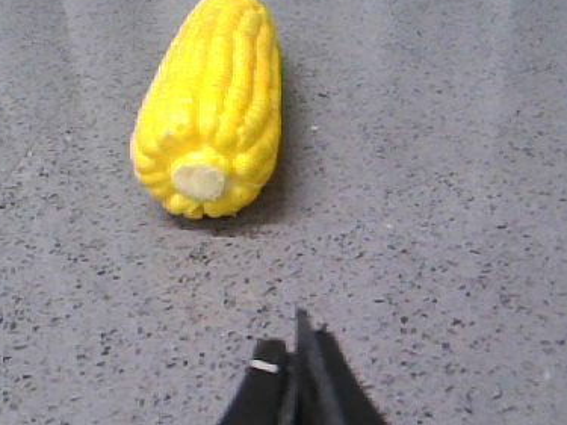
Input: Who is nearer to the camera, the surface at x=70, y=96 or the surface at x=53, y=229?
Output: the surface at x=53, y=229
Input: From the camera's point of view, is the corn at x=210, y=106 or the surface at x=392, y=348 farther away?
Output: the corn at x=210, y=106
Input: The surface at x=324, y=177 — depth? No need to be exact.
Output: about 286 mm
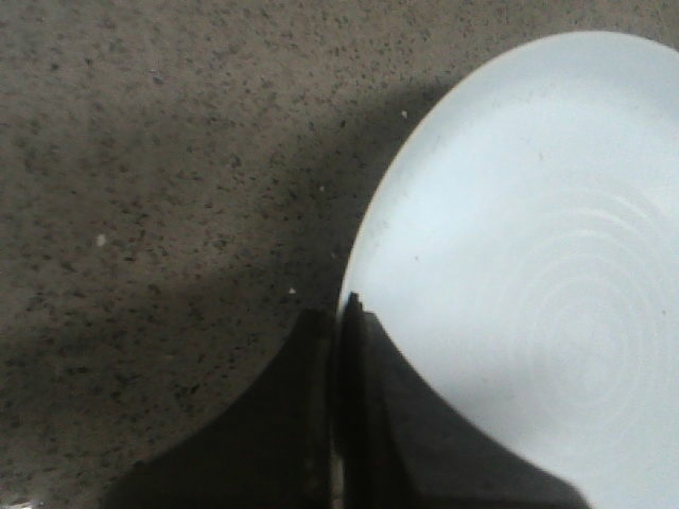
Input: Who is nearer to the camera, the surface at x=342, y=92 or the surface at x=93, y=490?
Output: the surface at x=93, y=490
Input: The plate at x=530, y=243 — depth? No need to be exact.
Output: about 172 mm
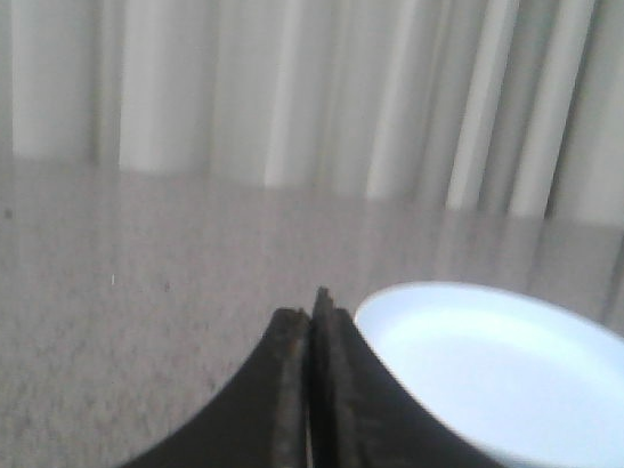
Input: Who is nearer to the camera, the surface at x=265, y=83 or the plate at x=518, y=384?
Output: the plate at x=518, y=384
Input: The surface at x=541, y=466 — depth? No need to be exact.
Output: about 248 mm
